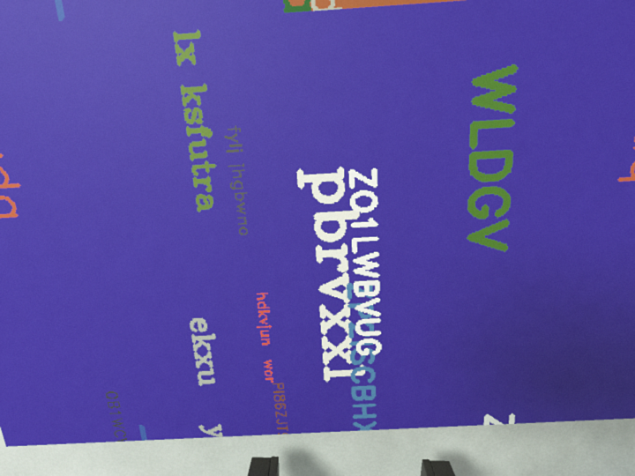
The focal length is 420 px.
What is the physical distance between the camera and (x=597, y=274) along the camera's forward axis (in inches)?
3.99

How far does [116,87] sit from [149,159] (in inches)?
0.64

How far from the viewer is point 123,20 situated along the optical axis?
3.46 inches

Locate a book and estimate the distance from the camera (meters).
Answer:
(314, 216), 0.098 meters

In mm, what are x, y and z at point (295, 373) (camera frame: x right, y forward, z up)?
(-6, 109, -35)

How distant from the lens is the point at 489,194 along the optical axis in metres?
0.10

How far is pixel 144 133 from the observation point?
3.69 inches

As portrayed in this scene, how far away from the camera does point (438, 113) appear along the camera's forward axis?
92mm

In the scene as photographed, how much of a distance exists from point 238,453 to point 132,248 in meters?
0.07

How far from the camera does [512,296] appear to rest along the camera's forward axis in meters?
0.10

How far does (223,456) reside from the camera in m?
0.13

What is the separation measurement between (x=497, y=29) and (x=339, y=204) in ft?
0.16

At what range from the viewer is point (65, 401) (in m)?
0.11

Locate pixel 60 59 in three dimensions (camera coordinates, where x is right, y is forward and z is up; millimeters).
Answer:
(-55, 90, 38)

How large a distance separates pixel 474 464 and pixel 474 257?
0.241ft
